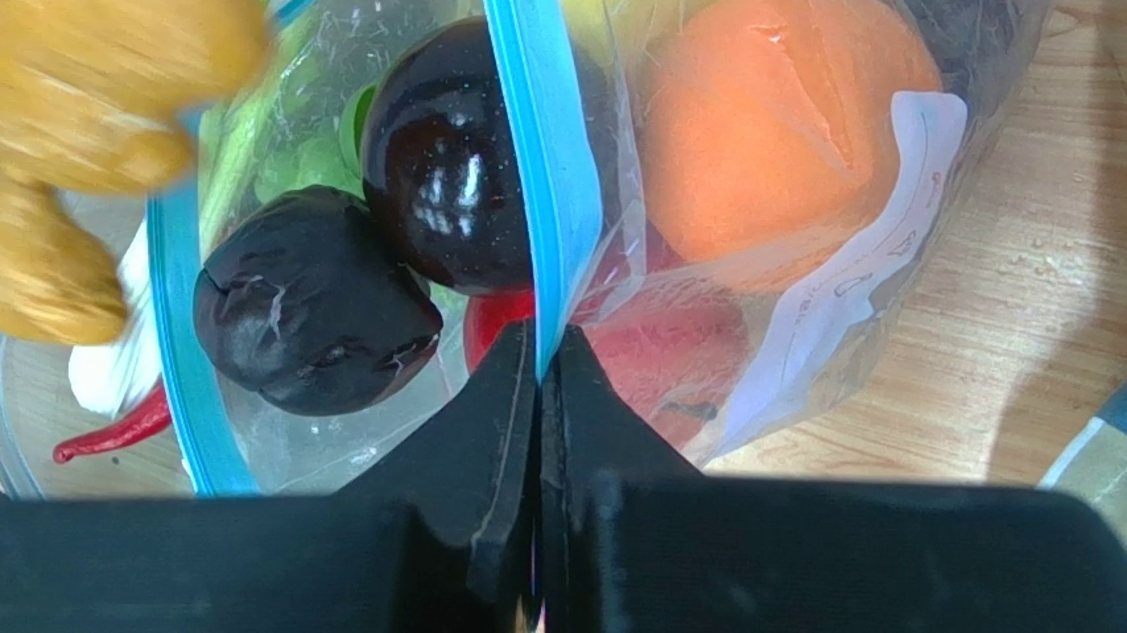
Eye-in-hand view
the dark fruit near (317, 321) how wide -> roughly 44 millimetres
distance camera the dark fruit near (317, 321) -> 183 millimetres or so.
